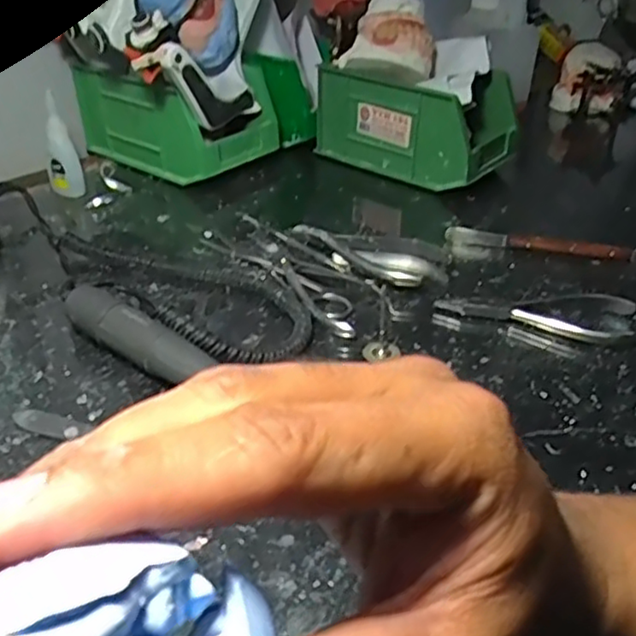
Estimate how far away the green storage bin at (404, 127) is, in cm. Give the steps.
Edge pixels: (317, 125), (517, 133)
Actual span ≈ 19.0 cm
Apparent span = sqrt((517 - 317)^2 + (133 - 125)^2) = 200 px
Focal length ≈ 660 px
Distance from the camera = focal length * actual span / apparent span = 660 * 19.0 / 200 = 62.7 cm
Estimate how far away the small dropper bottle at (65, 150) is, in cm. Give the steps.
Edge pixels: (48, 88), (72, 198)
Actual span ≈ 9.4 cm
Apparent span = sqrt((72 - 48)^2 + (198 - 88)^2) = 113 px
Distance from the camera = focal length * actual span / apparent span = 660 * 9.4 / 113 = 54.9 cm
